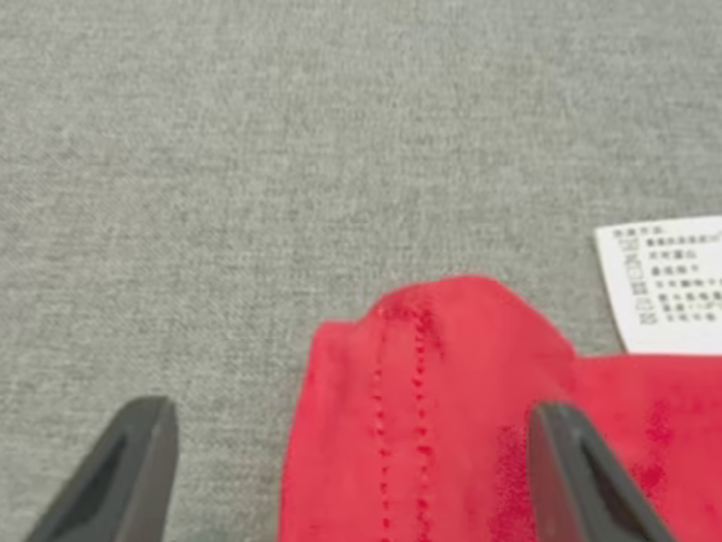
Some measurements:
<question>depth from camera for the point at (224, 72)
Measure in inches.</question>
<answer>7.8 in</answer>
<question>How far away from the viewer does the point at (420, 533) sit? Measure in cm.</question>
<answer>10.9 cm</answer>
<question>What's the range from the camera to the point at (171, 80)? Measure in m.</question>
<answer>0.196 m</answer>
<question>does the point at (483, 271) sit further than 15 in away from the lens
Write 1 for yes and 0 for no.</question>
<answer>0</answer>
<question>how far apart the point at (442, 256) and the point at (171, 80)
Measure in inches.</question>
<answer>3.1 in</answer>
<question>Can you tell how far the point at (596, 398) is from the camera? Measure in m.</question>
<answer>0.131 m</answer>
